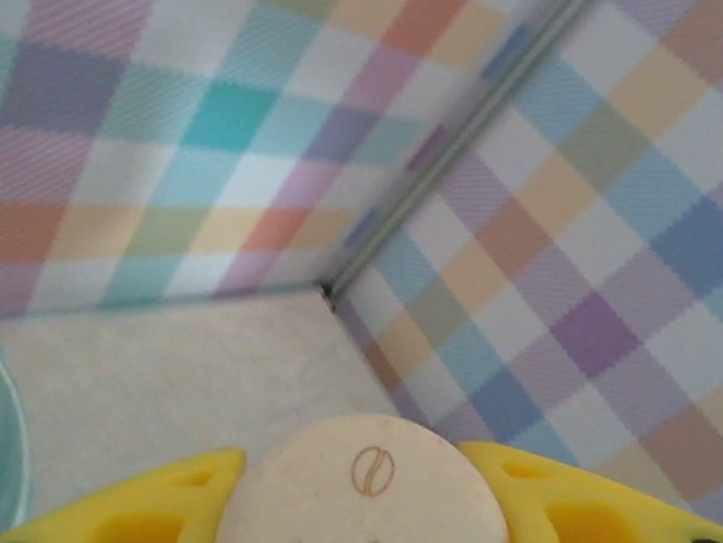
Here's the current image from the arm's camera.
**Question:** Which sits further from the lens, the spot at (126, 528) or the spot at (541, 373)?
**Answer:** The spot at (541, 373).

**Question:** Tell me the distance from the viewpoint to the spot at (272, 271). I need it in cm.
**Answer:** 94.1cm.

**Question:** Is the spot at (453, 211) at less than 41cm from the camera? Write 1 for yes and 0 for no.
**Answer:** 0

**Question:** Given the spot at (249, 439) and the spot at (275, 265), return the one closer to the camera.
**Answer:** The spot at (249, 439).

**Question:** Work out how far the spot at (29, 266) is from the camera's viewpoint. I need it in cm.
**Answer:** 63.9cm.

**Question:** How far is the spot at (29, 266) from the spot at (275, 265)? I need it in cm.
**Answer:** 36.8cm.

